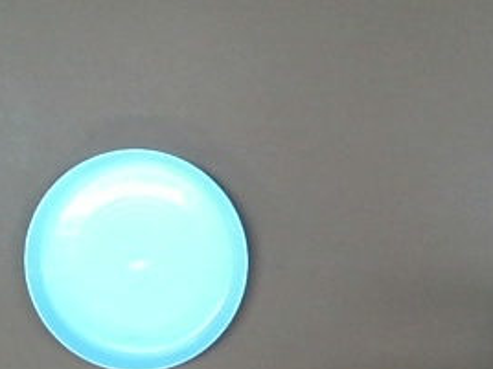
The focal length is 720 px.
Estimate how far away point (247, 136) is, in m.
0.602
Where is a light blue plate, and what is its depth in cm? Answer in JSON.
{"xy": [137, 254], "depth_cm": 60.4}
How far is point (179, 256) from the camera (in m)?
0.604
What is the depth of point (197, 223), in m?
0.602
